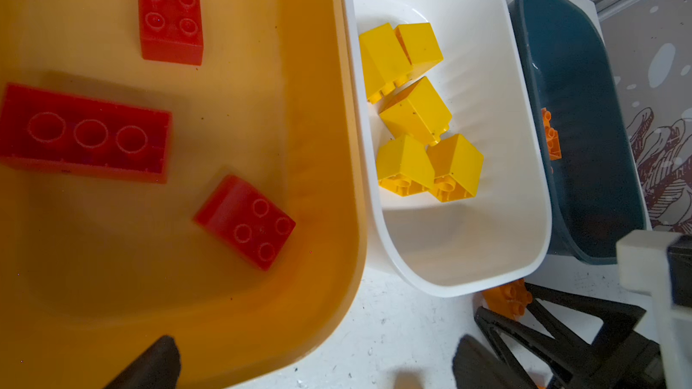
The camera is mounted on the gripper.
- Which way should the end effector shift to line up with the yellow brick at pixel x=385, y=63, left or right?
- Confirmed: right.
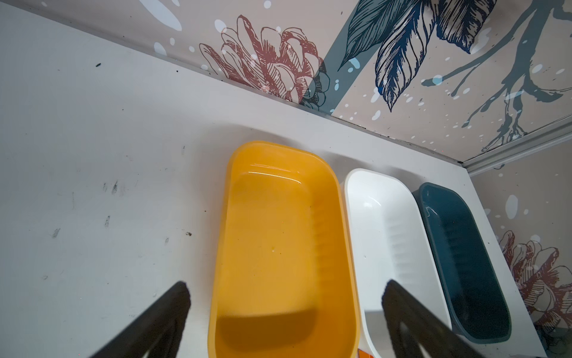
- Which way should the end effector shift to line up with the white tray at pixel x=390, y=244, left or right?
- Confirmed: right.
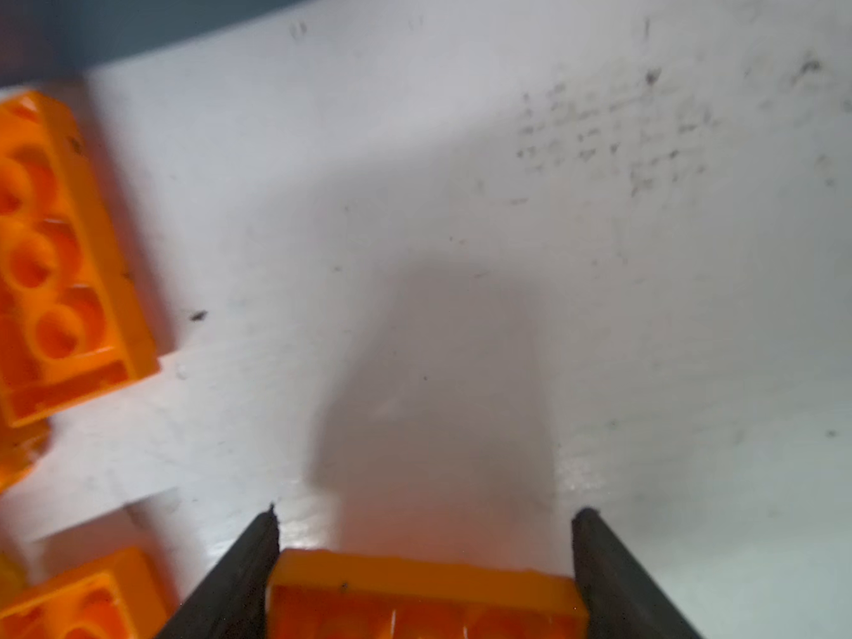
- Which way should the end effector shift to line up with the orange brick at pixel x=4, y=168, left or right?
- Confirmed: left.
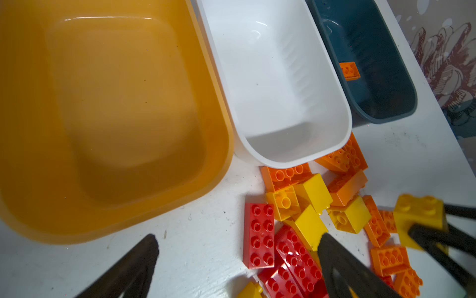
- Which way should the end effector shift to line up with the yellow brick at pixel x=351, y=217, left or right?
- Confirmed: right.
